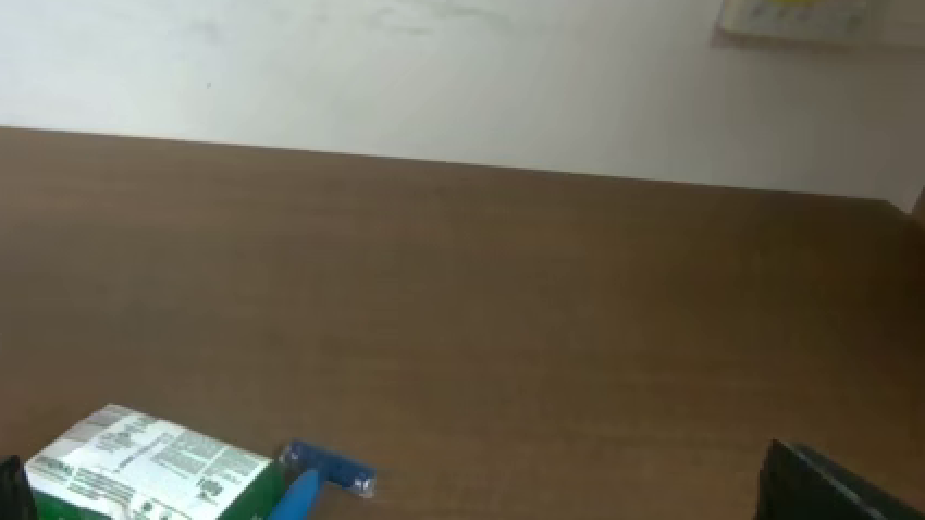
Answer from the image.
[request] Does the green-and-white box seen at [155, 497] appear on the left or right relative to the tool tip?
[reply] left
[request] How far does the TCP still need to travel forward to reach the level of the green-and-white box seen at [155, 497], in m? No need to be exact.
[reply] 0.11 m
